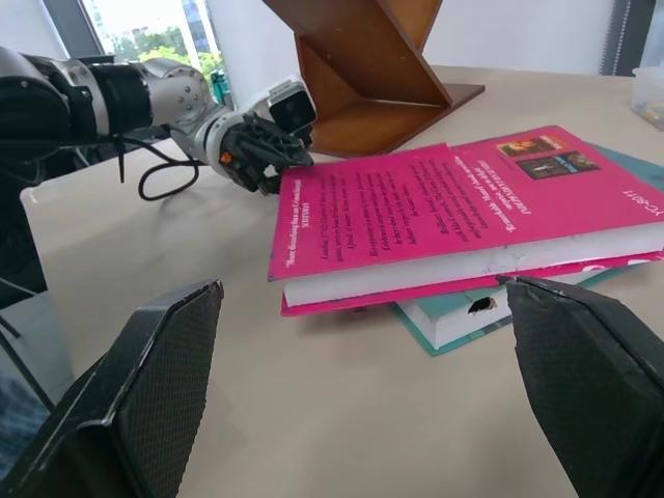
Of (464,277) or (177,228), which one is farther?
(177,228)

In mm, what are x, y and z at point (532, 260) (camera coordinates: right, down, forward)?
(114, 6, 227)

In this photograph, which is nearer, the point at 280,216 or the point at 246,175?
the point at 280,216

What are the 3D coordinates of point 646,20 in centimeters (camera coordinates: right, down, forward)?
(49.6, -35.7, 63.3)

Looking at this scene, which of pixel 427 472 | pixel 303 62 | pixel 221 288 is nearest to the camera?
pixel 221 288

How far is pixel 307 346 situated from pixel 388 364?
53mm

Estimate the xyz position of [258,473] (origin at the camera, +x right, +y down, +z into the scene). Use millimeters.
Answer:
(-33, 107, 195)

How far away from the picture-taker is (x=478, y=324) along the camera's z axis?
0.781 feet

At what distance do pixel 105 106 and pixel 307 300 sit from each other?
0.250 m

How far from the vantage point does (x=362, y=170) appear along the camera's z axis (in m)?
0.324

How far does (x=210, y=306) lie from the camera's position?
93 mm

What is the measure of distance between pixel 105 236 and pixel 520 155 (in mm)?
415

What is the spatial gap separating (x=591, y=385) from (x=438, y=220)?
0.187 metres

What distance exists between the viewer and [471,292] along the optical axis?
228 millimetres

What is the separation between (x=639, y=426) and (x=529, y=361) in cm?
3.1

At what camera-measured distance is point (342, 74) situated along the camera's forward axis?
594 mm

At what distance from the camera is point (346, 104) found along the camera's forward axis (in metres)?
0.633

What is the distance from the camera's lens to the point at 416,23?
47.9 centimetres

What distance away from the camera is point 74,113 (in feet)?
1.059

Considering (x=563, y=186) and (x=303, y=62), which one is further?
(x=303, y=62)

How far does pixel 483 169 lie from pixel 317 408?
7.80 inches

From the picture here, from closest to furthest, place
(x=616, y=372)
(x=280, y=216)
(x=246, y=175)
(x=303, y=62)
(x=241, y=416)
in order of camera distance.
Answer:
(x=616, y=372) < (x=241, y=416) < (x=280, y=216) < (x=246, y=175) < (x=303, y=62)

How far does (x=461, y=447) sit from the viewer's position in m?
0.183
